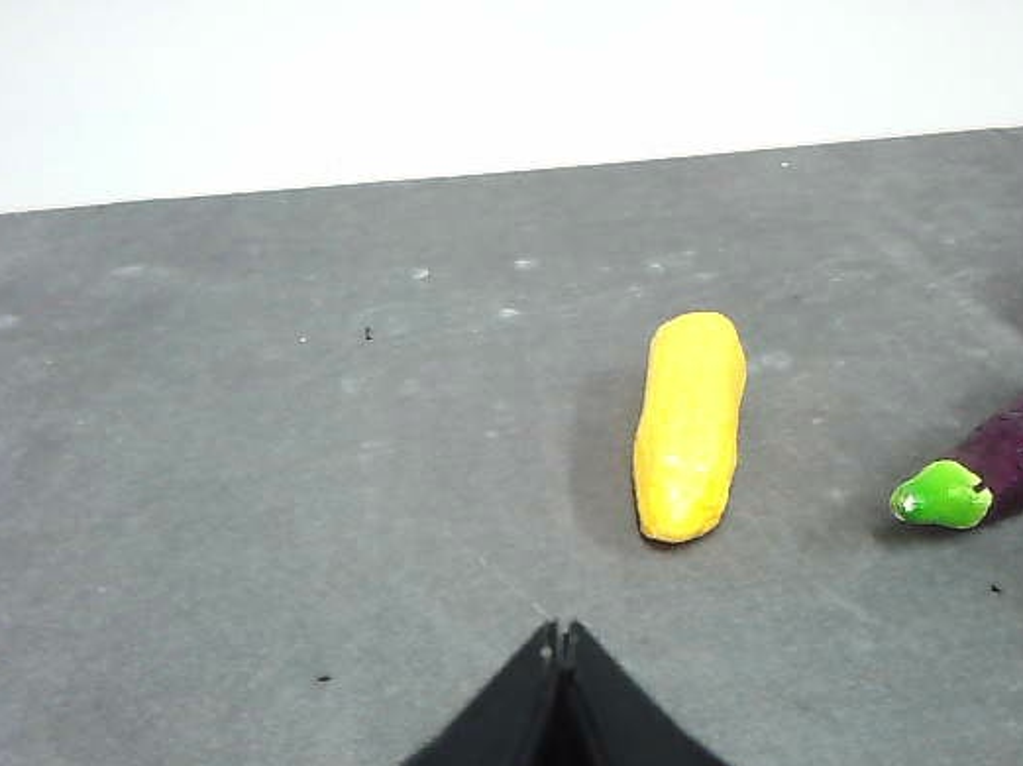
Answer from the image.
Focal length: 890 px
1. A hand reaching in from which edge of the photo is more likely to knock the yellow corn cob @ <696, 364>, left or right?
right
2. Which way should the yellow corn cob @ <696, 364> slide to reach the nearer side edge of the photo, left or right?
right
